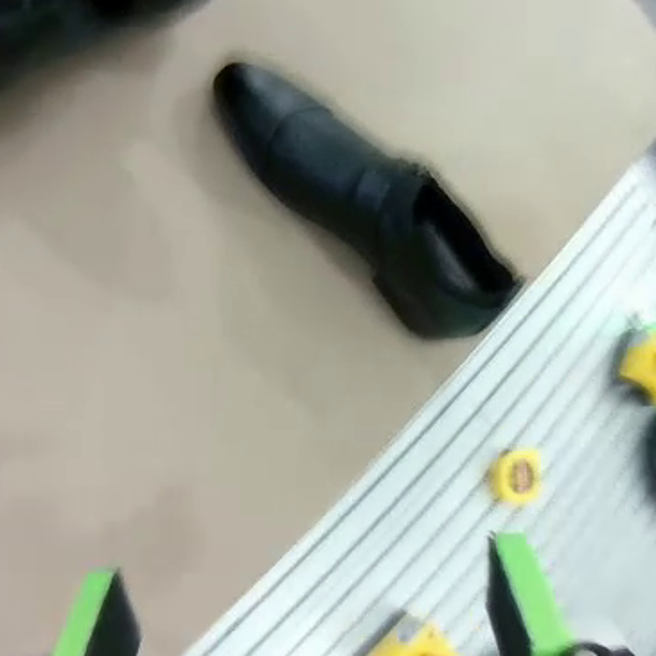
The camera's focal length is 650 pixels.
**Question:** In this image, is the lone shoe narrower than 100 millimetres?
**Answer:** yes

